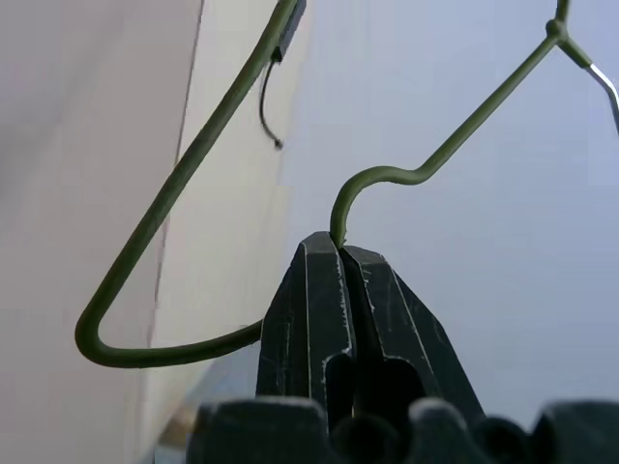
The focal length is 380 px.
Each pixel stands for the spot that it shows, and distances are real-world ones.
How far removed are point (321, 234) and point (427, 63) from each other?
25.55 inches

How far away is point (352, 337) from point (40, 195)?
0.205 metres

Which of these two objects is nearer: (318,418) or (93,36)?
(318,418)

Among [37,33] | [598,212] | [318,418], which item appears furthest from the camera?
[598,212]

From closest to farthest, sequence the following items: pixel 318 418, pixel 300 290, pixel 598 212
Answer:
pixel 318 418, pixel 300 290, pixel 598 212

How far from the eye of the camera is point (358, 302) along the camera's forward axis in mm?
71

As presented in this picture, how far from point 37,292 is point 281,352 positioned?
21.1 centimetres

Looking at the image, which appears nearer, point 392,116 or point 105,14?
point 105,14

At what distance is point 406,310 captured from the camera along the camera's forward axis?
67 millimetres

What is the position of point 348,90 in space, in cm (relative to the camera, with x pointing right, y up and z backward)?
(7.4, 24.3, -66.1)

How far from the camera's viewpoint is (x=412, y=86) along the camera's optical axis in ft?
2.131

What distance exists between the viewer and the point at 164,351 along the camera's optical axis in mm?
89

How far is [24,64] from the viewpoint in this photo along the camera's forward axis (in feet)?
0.566

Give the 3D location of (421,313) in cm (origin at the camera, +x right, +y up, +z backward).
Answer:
(2.0, -1.5, -6.7)

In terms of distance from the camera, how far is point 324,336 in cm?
6.1

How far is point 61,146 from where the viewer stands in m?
0.206

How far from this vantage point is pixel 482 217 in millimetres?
654

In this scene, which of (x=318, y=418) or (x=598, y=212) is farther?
(x=598, y=212)

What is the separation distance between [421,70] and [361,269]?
660 millimetres

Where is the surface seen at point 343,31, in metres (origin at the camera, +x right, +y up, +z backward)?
(0.065, 0.340, -0.648)

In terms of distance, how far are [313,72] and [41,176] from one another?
54.7cm

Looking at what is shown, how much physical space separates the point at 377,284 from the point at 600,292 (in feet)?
2.516

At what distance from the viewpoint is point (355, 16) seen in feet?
2.110
